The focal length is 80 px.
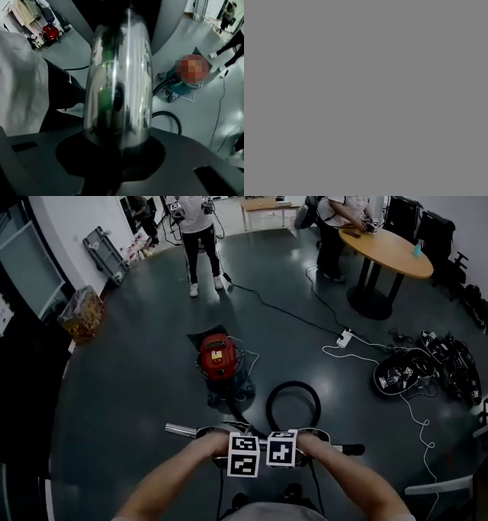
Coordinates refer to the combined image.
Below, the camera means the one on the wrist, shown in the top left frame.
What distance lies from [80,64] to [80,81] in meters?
0.311

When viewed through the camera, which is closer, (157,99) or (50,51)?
(157,99)

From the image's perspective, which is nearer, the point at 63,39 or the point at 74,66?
the point at 74,66

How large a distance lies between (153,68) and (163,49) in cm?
44.1

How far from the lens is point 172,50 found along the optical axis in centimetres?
106.6

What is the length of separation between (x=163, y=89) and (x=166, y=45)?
79.2cm

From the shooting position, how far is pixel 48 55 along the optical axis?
118.5 centimetres

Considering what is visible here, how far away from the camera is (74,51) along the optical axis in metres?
1.145

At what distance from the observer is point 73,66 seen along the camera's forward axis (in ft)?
3.471

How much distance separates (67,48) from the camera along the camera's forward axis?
1.186 metres

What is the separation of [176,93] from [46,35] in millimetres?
2638

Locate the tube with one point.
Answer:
(121, 88)

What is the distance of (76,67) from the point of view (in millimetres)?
1052

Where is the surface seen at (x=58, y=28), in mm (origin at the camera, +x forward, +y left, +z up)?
(1116, 1545, 1660)

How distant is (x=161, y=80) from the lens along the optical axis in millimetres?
956

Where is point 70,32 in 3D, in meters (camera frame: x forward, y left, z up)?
(1.339, 1.276, 1.599)

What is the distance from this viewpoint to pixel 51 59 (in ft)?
3.741

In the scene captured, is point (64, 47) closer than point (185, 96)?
No
